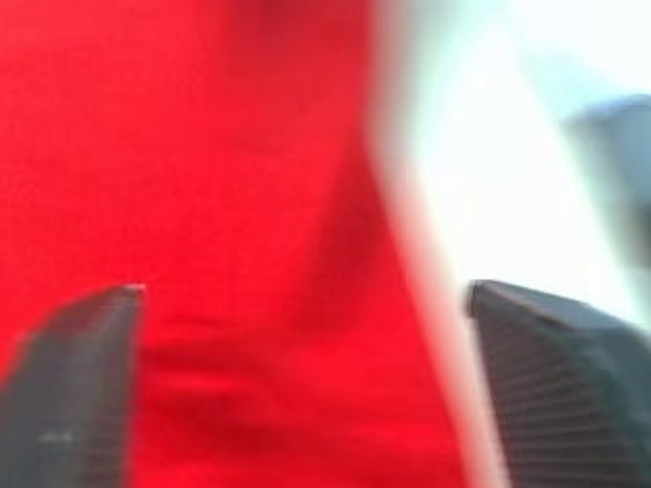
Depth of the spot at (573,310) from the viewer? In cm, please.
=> 8.5 cm
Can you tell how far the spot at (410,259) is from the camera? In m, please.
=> 0.207 m
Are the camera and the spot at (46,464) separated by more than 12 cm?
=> Nope
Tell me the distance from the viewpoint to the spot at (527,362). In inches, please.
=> 3.4 in
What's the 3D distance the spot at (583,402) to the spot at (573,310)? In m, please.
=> 0.015 m
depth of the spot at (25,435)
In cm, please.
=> 6.1 cm
